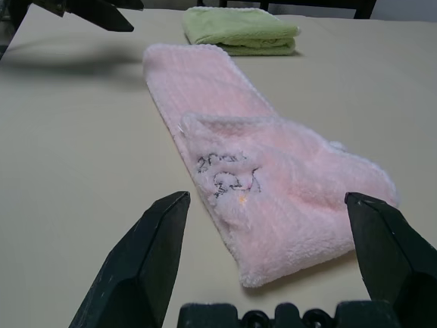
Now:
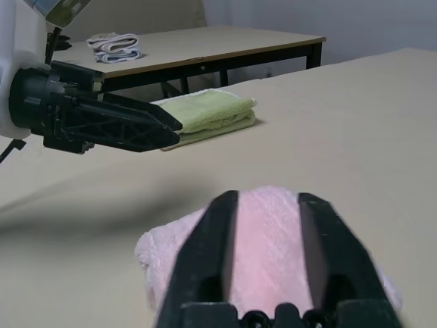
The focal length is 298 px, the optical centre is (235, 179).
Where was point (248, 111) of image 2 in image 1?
[290, 39]
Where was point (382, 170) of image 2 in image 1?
[406, 120]
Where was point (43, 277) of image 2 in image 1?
[81, 128]
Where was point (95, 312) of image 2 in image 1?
[127, 163]
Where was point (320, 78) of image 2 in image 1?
[367, 30]
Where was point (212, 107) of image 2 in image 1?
[256, 24]
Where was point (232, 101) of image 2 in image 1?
[276, 24]
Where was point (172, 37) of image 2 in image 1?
out of view
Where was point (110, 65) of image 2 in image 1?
out of view
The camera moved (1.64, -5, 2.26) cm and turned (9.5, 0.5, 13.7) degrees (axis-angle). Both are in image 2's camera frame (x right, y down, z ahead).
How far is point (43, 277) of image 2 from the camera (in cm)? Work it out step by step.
In image 1: (81, 128)
Lens distortion: small
With the camera's turn undone = (81, 128) rotated by (-9.5, -0.5, -13.7) degrees = (77, 215)
Shift in y = 215 - 277 = -62 px
Pixels from centre = 215 - 179 = 36 px
Depth = (focal length * move down - pixels from centre * move ahead) / shift = (298 * (-5) - 36 * 2.26) / (-62) = (-1490 - 81.36) / (-62) = -1571.36 / (-62) = 25.3 cm
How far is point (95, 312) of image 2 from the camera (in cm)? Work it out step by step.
In image 1: (127, 163)
Lens distortion: small
With the camera's turn undone = (127, 163) rotated by (-9.5, -0.5, -13.7) degrees = (128, 239)
Shift in y = 239 - 312 = -73 px
Pixels from centre = 239 - 179 = 60 px
Depth = (focal length * move down - pixels from centre * move ahead) / shift = (298 * (-5) - 60 * 2.26) / (-73) = (-1490 - 135.6) / (-73) = -1625.6 / (-73) = 22.3 cm
